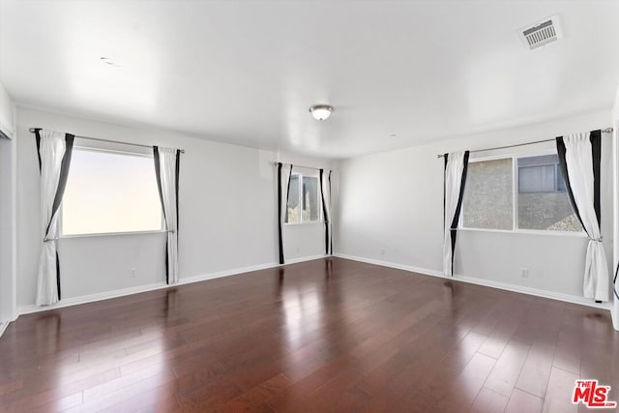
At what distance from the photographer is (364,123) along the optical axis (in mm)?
3875

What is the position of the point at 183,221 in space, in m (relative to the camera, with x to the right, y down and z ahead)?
(-2.16, 0.25, 4.53)

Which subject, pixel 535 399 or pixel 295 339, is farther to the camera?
pixel 295 339

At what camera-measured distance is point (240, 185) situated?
5.29 m

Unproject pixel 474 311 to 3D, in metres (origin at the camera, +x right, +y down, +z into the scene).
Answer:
(2.05, 1.31, 3.29)

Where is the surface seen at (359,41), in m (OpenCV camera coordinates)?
(0.36, -1.21, 1.93)

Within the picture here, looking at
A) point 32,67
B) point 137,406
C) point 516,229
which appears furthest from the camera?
point 516,229

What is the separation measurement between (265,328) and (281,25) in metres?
2.76

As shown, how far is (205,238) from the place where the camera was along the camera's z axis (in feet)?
15.7

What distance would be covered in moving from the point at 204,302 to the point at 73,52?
3.00 meters

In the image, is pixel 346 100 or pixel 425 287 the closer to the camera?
pixel 346 100

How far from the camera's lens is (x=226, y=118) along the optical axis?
3.66 meters

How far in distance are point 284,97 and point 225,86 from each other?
63 centimetres

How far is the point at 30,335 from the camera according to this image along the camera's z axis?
2.68 meters

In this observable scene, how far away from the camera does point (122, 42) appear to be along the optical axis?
1.92m

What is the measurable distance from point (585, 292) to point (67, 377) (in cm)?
564

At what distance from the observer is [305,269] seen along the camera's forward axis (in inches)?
217

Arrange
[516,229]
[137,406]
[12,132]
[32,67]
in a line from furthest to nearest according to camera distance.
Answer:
[516,229] > [12,132] > [32,67] > [137,406]

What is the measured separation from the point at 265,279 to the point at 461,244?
140 inches

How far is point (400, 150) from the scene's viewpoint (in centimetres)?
562

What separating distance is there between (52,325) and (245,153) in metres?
3.74

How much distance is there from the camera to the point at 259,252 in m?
5.56

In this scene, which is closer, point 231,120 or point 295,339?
point 295,339
